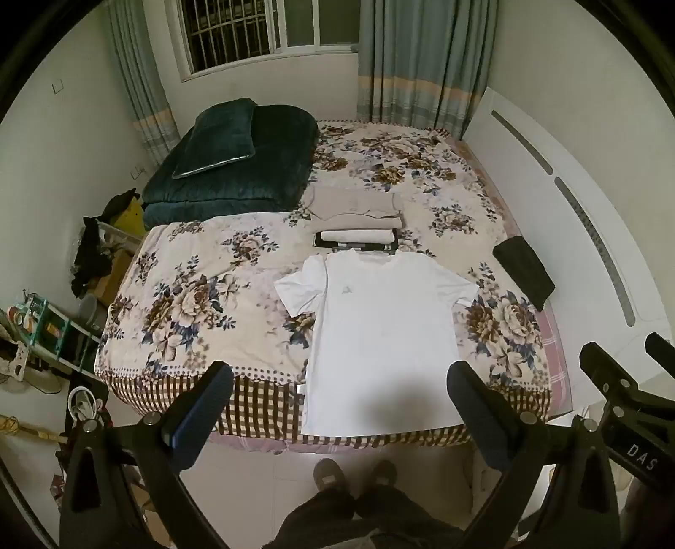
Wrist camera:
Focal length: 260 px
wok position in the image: Not visible.
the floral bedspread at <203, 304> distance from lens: 78 centimeters.
